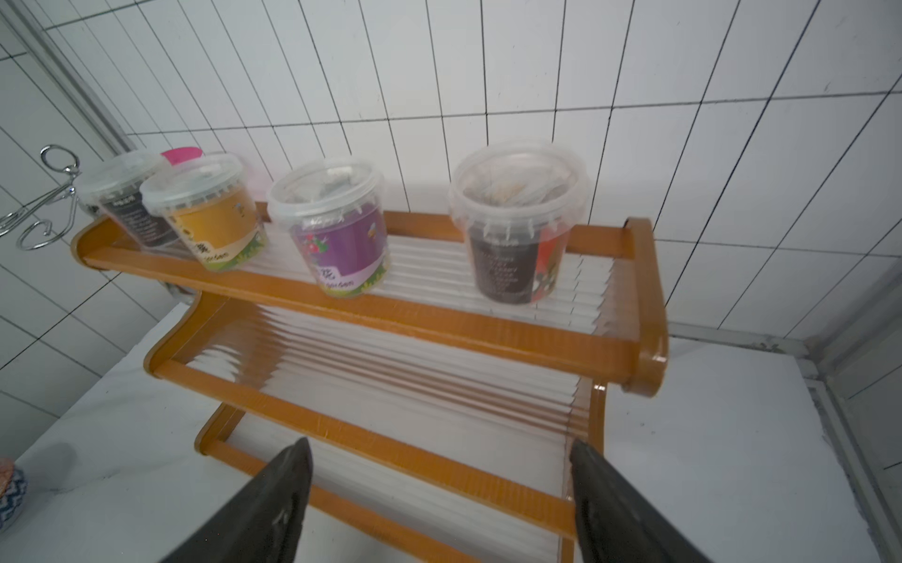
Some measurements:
Which way to the seed cup @ (518, 228) from the tool tip, left or right? Answer in a sentence.

I'd say right.

How much farther forward along the tool axis is the seed cup @ (518, 228) than the fingertips? Measure in inches. Round it. Tell me briefly.

3 in more.

